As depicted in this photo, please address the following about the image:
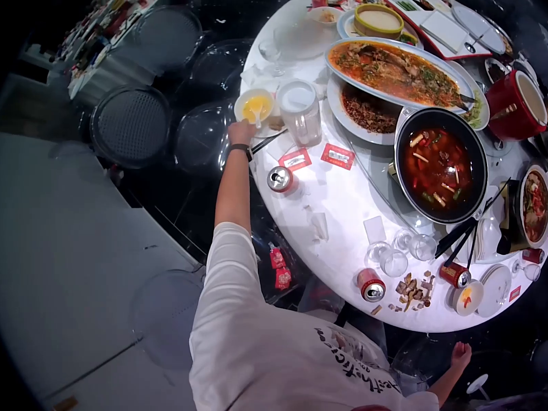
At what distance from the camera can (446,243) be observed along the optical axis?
1.345ft

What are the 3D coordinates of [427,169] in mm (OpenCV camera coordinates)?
(350, -86, 384)

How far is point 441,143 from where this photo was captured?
0.37 metres

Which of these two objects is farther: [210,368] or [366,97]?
[366,97]

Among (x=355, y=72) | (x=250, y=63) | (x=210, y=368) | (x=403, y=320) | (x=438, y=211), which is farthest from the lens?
(x=250, y=63)

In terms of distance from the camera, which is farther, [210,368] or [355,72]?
[355,72]

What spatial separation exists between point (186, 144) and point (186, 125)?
127 millimetres

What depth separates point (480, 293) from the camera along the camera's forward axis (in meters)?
0.39

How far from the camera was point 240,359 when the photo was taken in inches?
6.72

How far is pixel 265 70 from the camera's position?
61.7 cm

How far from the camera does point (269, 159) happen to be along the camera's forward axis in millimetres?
618

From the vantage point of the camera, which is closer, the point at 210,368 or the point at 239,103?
the point at 210,368

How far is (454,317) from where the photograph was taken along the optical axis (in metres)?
0.46

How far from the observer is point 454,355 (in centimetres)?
35.8

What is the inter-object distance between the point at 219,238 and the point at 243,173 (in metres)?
0.18

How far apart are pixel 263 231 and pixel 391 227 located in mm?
665

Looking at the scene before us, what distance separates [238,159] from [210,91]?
1.07 metres

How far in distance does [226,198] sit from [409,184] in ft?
1.29

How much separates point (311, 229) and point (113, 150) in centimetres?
90.5

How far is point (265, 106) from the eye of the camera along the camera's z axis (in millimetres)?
593

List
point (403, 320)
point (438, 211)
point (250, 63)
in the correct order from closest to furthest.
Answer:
1. point (438, 211)
2. point (403, 320)
3. point (250, 63)

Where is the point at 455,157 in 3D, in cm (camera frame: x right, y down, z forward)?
(43.7, -12.3, 35.9)

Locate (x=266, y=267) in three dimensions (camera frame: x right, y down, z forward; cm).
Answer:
(-4.8, 34.0, 113.3)
